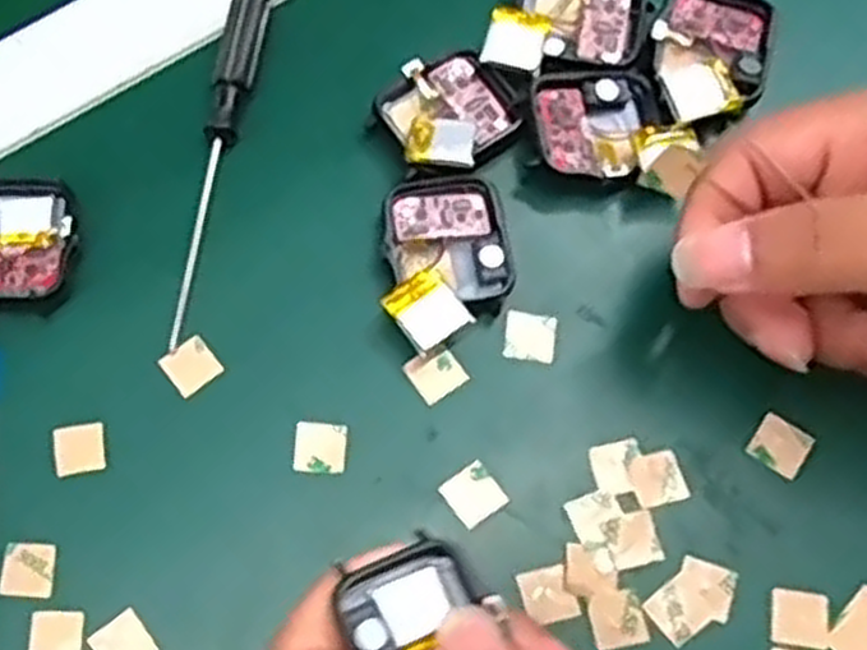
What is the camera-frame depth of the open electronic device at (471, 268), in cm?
32.2
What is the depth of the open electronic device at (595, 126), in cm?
33.3
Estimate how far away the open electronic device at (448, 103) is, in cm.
33.5
